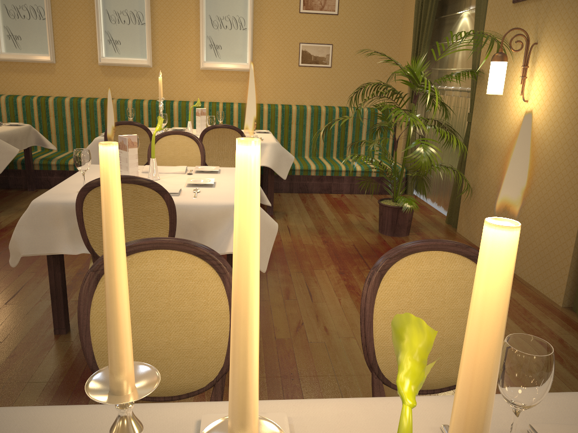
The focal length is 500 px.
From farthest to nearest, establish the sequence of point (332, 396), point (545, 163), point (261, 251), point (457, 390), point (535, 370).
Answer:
1. point (545, 163)
2. point (261, 251)
3. point (332, 396)
4. point (535, 370)
5. point (457, 390)

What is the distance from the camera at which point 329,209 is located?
549 cm

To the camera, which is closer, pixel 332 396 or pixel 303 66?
pixel 332 396

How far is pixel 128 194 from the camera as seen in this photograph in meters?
2.20

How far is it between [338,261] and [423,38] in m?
3.30

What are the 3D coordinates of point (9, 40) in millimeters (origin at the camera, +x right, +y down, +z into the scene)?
(-3460, -2187, 6206)

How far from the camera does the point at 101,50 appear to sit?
6254 mm

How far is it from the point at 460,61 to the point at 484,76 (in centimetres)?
109

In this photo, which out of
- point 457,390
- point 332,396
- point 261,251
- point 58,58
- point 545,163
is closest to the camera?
point 457,390

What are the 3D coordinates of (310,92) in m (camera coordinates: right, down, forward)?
(0.28, -1.66, 6.67)

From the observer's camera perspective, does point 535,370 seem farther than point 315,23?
No

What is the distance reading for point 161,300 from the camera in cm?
135

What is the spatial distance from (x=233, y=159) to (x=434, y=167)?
1.80 m

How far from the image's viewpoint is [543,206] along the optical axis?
3.50m

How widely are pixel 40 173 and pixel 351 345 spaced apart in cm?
463

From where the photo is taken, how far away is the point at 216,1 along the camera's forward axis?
249 inches

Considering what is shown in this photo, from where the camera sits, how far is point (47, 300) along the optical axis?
3092mm

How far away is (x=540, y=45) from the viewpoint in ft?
11.7

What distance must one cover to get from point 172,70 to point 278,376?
5.03 metres

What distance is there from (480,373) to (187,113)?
21.3ft

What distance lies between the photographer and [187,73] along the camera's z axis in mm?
6450

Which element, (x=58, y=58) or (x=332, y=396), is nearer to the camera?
(x=332, y=396)

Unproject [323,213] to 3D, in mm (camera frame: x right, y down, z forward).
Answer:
(362, -27, 5300)
